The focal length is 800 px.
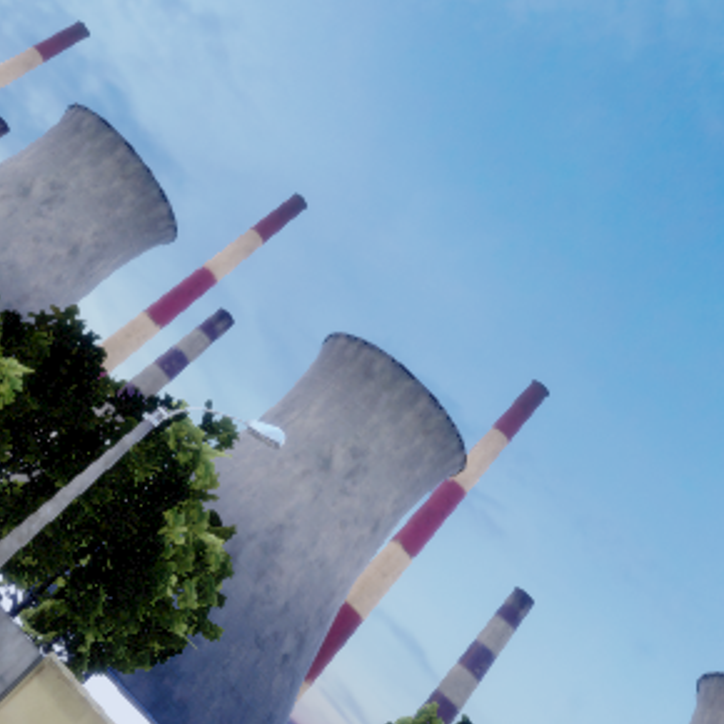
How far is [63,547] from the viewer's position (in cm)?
1892

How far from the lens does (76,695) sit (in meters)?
19.5

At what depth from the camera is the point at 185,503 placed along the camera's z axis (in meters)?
24.7

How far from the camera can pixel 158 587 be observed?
23882 millimetres

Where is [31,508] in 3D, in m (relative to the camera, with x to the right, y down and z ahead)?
(-7.63, 3.26, 19.16)

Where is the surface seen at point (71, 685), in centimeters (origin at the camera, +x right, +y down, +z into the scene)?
(-671, 736, 1958)

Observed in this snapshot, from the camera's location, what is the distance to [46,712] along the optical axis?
1931 centimetres

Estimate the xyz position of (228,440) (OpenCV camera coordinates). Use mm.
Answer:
(-4356, 2440, 26871)

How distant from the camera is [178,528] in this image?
25885mm

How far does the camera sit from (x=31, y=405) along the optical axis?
682 inches

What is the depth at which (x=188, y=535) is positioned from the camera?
36.9m

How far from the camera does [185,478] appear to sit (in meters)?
26.3
